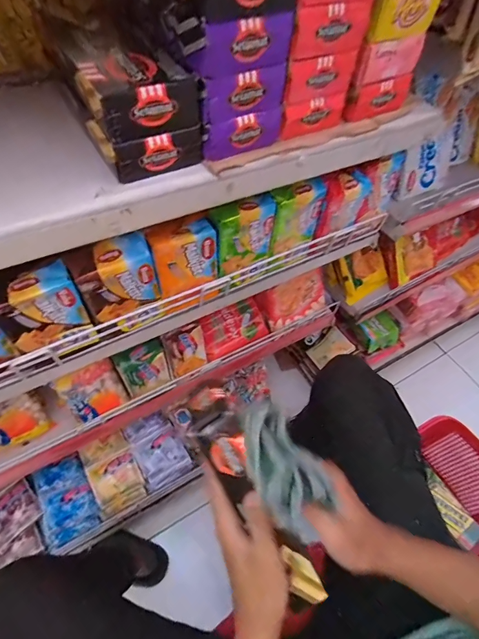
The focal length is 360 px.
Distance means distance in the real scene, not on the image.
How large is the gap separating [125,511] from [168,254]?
0.655 metres

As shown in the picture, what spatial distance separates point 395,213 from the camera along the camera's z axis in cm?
62.1

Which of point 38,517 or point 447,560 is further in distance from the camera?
point 38,517

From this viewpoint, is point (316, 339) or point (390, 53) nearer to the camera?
point (390, 53)

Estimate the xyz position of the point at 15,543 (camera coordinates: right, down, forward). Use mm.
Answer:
(-429, 430, 694)

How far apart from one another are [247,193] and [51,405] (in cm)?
52.4

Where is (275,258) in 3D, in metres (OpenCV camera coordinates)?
(0.052, -0.088, 0.524)

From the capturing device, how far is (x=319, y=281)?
77.4 centimetres

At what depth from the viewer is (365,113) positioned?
0.402 metres

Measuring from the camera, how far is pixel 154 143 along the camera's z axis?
1.008 feet

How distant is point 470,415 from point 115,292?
1.246m

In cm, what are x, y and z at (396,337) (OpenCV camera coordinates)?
(42.8, 4.8, 98.6)

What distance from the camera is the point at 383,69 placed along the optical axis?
14.64 inches

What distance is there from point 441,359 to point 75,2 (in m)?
1.315

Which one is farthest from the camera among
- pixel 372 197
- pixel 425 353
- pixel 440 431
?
pixel 425 353

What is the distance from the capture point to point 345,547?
0.987ft

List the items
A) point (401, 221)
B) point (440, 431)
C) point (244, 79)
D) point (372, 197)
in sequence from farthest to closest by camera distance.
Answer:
point (440, 431)
point (401, 221)
point (372, 197)
point (244, 79)

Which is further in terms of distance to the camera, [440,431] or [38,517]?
[440,431]

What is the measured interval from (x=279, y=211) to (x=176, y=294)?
0.167m

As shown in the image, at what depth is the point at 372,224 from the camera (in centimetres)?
58.7

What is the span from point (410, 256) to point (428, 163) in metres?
0.267

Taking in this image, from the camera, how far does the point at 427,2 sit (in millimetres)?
338

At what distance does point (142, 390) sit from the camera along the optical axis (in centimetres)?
63.1
